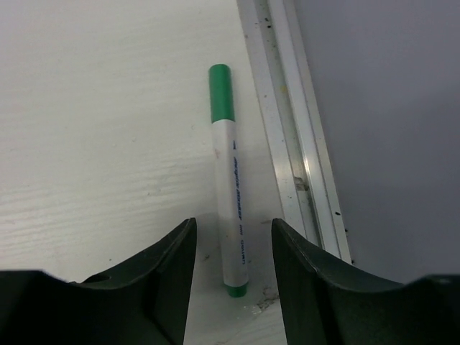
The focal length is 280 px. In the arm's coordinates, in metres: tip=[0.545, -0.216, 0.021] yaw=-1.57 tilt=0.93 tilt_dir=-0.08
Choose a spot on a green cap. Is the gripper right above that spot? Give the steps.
Green cap: at (221, 93)
Going straight down, the gripper lands at: (232, 210)
Offset right in the image ≈ -0.006 m
Offset up in the image ≈ 0.063 m
Image right, in the arm's axes = (cos(yaw), sin(yaw)) = (cos(-1.57), sin(-1.57)) = (0.001, -1.000)
Image up, in the arm's axes = (-sin(yaw), cos(yaw)) = (1.000, 0.001)
Move = offset right · image right + offset up · image up = -0.006 · (0.001, -1.000) + 0.063 · (1.000, 0.001) = (0.063, 0.006) m
Goal = tip + move = (0.545, -0.216) + (0.063, 0.006) = (0.608, -0.210) m
Distance to move = √(0.063² + 0.006²) = 0.063 m
Lined up (within 0.02 m)? 0.063 ≥ 0.02, so no
